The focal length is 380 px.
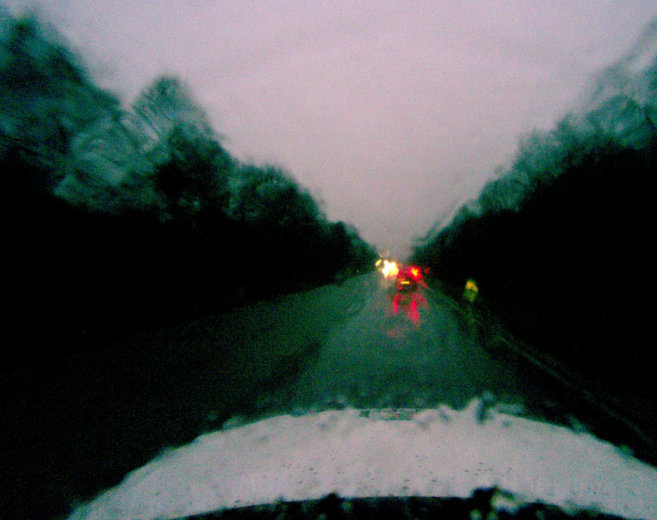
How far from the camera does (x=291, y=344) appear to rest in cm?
759

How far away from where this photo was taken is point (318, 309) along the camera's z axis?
12.9 m

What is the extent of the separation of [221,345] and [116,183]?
12.1m

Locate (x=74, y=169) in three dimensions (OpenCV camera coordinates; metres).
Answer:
(-8.65, -3.06, 14.81)

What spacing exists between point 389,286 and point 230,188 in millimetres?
12956

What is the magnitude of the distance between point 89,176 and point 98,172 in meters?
0.35

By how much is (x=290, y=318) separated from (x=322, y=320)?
44.7 inches

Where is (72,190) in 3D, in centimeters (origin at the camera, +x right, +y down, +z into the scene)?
(-816, -216, 1381)

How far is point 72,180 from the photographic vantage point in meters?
15.0

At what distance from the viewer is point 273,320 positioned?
11123 mm

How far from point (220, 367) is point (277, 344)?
5.50ft

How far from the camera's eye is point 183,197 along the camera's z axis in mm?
22992

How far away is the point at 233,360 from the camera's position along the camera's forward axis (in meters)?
6.55

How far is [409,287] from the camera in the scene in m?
22.5

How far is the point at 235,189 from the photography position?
27.5 metres

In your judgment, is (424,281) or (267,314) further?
(424,281)

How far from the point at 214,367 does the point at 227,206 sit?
2136 centimetres

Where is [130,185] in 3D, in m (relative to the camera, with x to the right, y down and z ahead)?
(-7.83, -2.94, 16.86)

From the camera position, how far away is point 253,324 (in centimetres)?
1028
